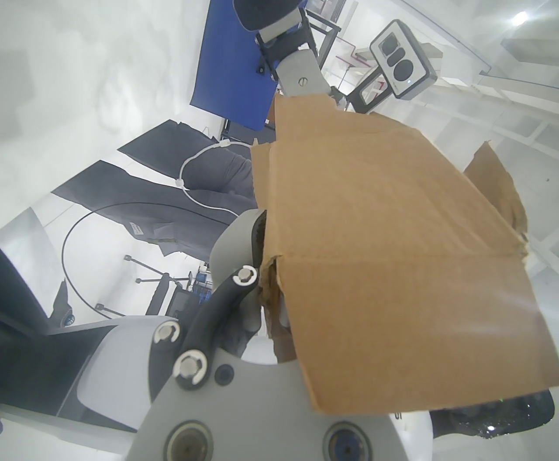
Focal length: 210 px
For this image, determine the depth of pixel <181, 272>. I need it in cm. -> 343.3
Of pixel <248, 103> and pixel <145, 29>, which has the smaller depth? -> pixel <145, 29>
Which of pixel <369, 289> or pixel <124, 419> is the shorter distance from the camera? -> pixel <369, 289>
